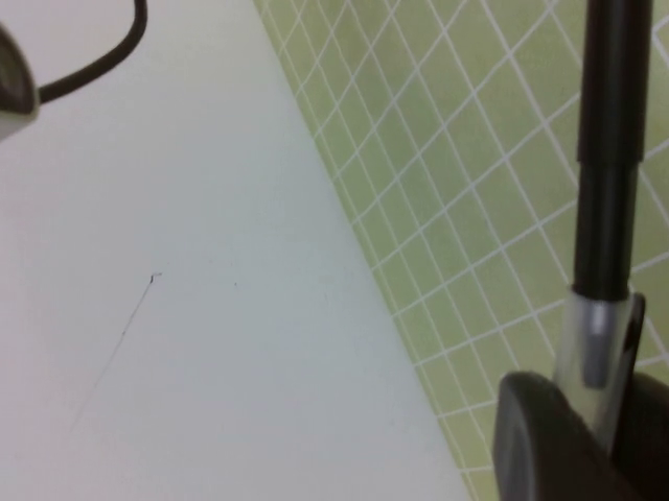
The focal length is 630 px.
Q: What's the distance to point [305, 221] from the camera position?
A: 23.3 inches
Q: What's the distance to point [224, 428] from the camera position?
A: 20.0 inches
Q: What's the distance to point [547, 218] from the camera position?
A: 14.8 inches
Q: What's the distance to point [518, 429] from the camera position?
A: 3.6 inches
Q: What's the distance to point [250, 299] from the camera position?
A: 21.7 inches
Q: What's the distance to point [205, 198] from the camera position?
A: 22.3 inches
Q: Camera distance of point [83, 458]?
A: 18.3 inches
